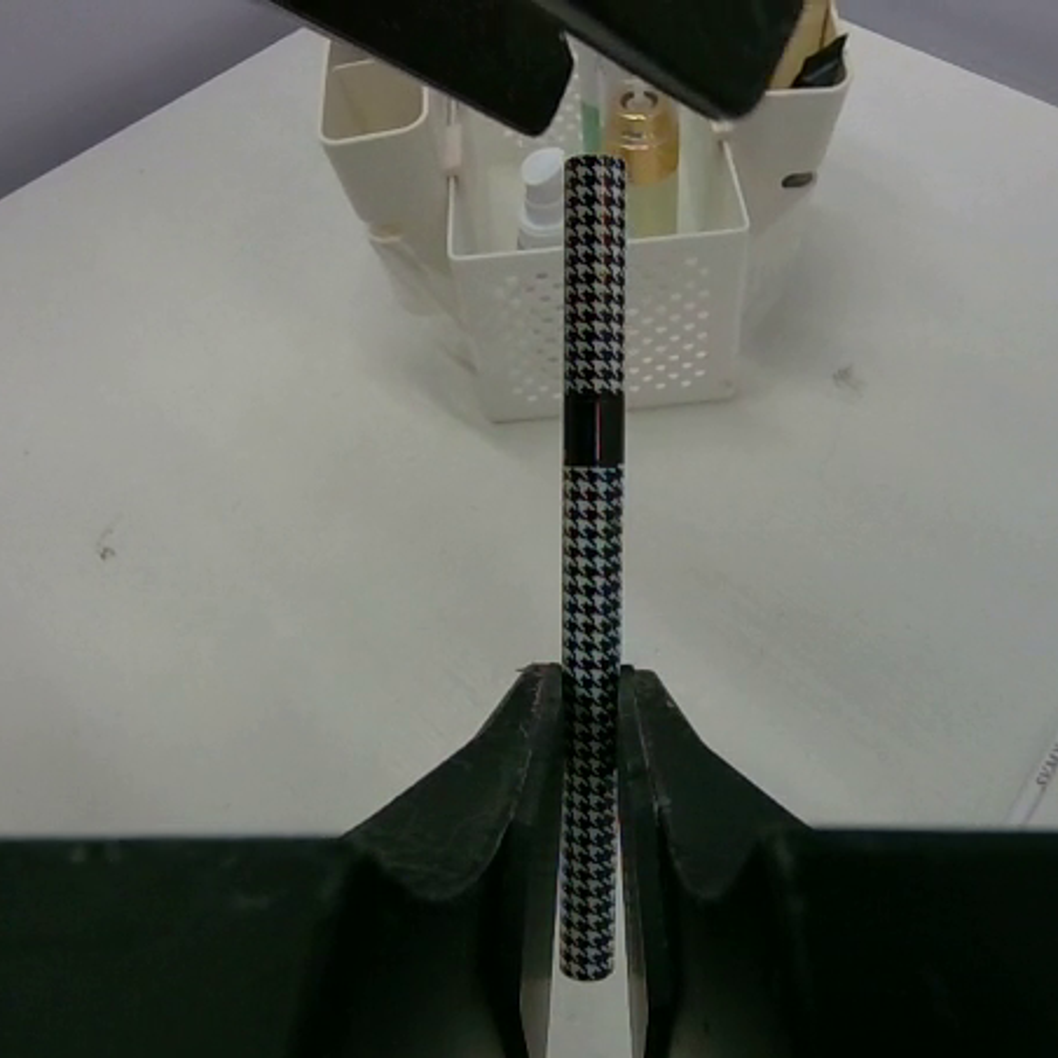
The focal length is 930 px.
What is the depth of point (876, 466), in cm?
41.5
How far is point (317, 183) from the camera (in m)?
0.55
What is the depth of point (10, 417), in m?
0.47
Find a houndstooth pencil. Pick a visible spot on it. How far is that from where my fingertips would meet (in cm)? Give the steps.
Where the fingertips would meet: pixel (588, 687), depth ~ 14.9 cm
Houndstooth pencil: pixel (593, 176), depth ~ 13.5 cm
Forward = object depth - fingertip depth = 13.5 - 14.9 = -1.4 cm
Right of the fingertips ~ 0.1 cm
Down from the fingertips ~ -7.7 cm
Straight-line distance = sqrt(forward**2 + right**2 + down**2) = sqrt((-1.4)**2 + 0.1**2 + (-7.7)**2) = 7.8 cm
